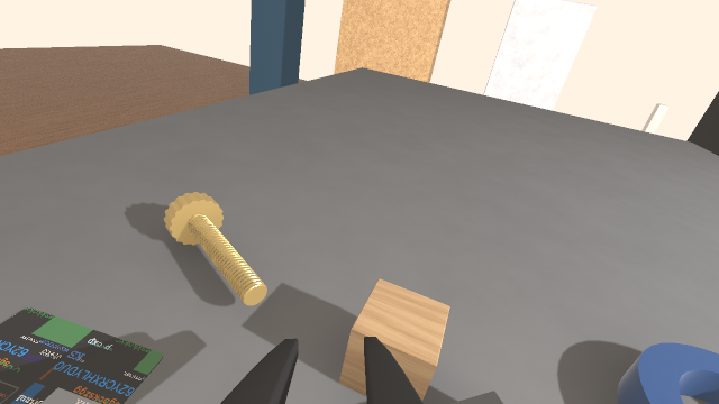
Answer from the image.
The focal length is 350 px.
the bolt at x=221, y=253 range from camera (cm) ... 22.4
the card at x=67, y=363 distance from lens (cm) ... 17.2
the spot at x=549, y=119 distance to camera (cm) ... 100.5
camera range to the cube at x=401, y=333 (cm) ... 17.0
